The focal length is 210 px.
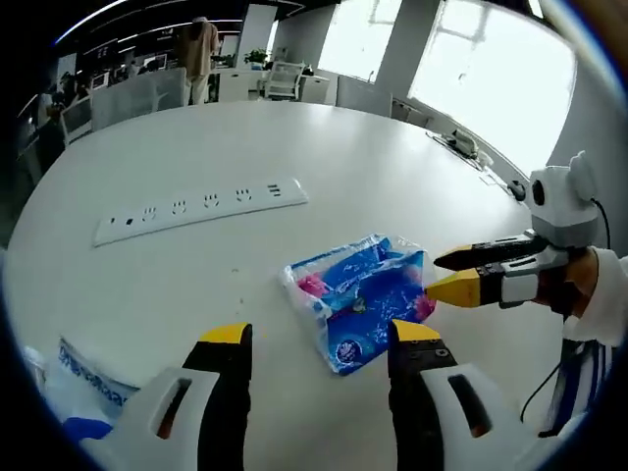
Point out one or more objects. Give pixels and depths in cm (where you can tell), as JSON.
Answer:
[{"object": "blue packet", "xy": [360, 302]}, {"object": "worktop", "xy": [392, 167], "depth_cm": 42.7}]

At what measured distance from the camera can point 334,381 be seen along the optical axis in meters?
0.127

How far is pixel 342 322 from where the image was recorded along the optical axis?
155 millimetres

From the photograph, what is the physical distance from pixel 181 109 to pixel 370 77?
9.265 feet

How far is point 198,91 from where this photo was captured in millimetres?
1622

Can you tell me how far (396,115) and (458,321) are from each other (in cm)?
208.8

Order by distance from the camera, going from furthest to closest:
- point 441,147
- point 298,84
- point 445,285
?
point 298,84, point 441,147, point 445,285

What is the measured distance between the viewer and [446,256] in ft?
0.612

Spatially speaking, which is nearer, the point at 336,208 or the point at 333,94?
the point at 336,208

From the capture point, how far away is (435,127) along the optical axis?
180.6 cm

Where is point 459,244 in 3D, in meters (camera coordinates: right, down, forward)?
(0.233, 0.019, 0.289)

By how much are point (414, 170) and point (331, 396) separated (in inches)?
19.29

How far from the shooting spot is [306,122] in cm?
51.6

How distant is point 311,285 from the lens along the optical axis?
17.4cm

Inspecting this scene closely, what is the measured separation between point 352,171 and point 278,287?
10.27 inches

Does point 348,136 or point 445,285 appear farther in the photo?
point 348,136

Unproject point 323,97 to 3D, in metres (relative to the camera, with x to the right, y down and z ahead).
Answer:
(0.053, -2.103, 2.724)

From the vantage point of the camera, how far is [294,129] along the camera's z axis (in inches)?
17.85
